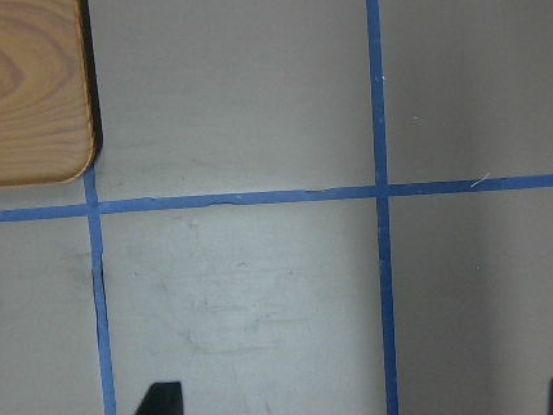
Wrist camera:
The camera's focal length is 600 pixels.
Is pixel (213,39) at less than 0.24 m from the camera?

no

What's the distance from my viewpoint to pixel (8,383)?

0.538 m

